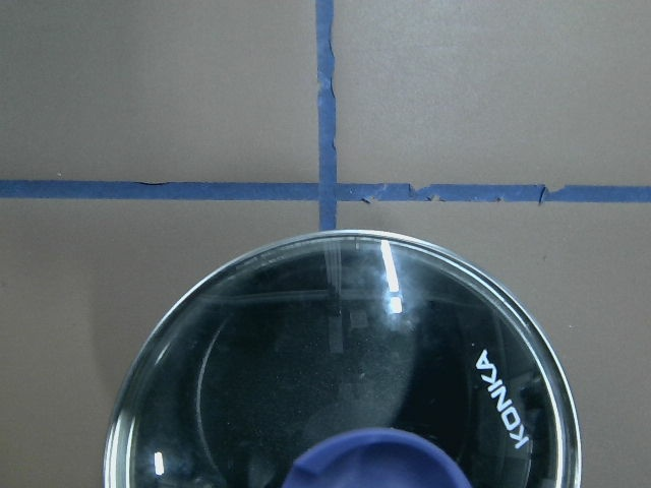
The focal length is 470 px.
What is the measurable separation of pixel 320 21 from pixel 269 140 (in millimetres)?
75

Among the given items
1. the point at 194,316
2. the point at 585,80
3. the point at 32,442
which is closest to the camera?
the point at 194,316

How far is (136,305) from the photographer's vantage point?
10.14 inches

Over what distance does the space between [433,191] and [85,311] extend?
20.3cm

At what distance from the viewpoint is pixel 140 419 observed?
0.212m

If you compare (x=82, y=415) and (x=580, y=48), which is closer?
(x=82, y=415)

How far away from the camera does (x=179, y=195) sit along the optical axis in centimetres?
26.1

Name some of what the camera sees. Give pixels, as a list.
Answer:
- lid [305, 377]
- knob [372, 463]

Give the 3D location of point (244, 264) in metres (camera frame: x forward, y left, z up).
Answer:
(0.215, 0.037, -0.008)

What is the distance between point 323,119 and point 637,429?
25.7 centimetres

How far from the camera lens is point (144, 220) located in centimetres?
25.9

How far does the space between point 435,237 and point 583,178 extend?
0.095m

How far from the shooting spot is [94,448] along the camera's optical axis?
0.254 meters

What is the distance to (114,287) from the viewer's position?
0.844 feet

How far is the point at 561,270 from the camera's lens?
0.275 metres

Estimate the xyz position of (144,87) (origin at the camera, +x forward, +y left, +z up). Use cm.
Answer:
(26.1, 10.0, 8.8)

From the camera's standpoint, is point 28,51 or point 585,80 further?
point 585,80

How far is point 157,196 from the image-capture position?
0.853ft
